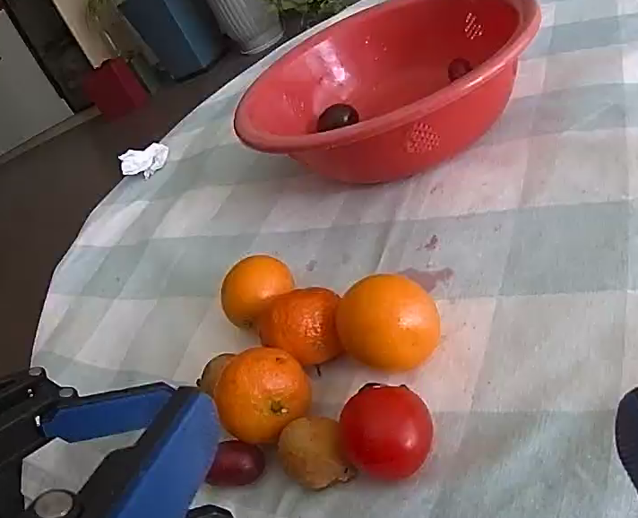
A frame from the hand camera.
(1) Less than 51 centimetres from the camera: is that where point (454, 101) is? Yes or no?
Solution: yes
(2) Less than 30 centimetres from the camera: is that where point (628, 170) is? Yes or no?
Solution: yes
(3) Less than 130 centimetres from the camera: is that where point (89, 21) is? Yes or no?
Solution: no
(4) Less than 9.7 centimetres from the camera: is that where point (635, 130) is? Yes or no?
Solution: no
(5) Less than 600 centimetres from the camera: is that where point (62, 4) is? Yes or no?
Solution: yes
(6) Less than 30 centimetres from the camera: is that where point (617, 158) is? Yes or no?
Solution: yes
